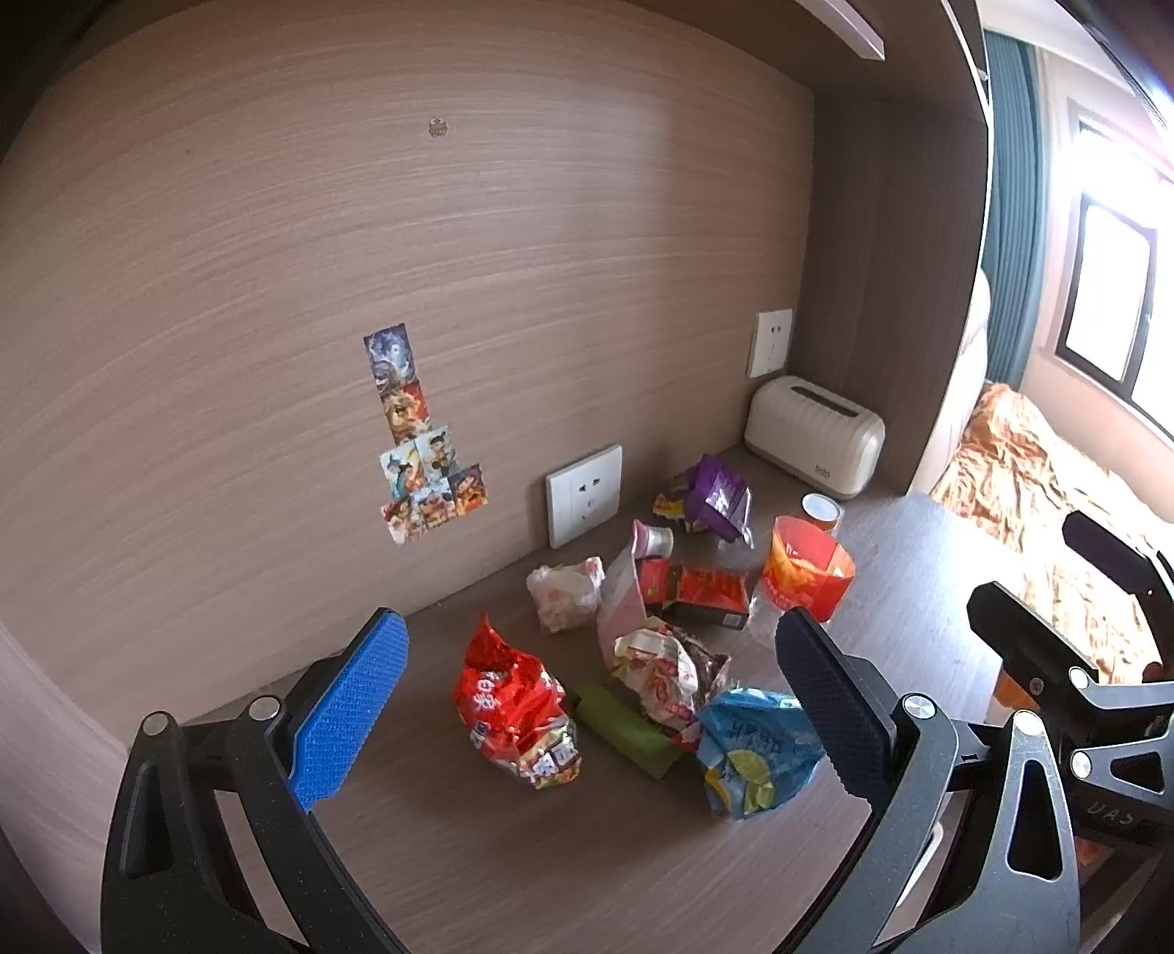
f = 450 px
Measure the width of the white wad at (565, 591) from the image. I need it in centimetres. Close to 6 cm.
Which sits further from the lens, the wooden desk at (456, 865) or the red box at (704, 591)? The red box is further.
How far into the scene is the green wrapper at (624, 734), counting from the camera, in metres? 0.27 m from the camera.
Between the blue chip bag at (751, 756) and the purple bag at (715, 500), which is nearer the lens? the blue chip bag
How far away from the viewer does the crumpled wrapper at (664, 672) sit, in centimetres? 27 cm or so.
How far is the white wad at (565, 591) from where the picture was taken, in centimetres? I'd estimate 35 cm.
